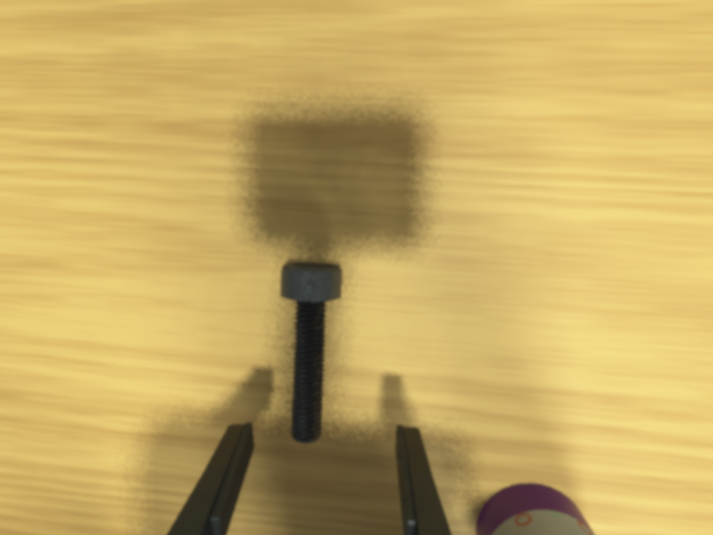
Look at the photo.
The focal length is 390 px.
* **estimated depth of the surface at (320, 396) (millimeters):** 151
* **the surface at (632, 130) distance from lens (millimeters):** 140
* **distance the surface at (693, 130) to the surface at (2, 257) (millimeters):** 283
* **closest to lens, the bolt at (309, 339) or the surface at (304, 488):** bolt at (309, 339)
* **distance from camera to the surface at (693, 130) (millimeters):** 138
* **depth at the surface at (340, 84) (millimeters):** 149
* **the surface at (304, 488) ↔ the surface at (632, 130) distance (millimeters):** 190
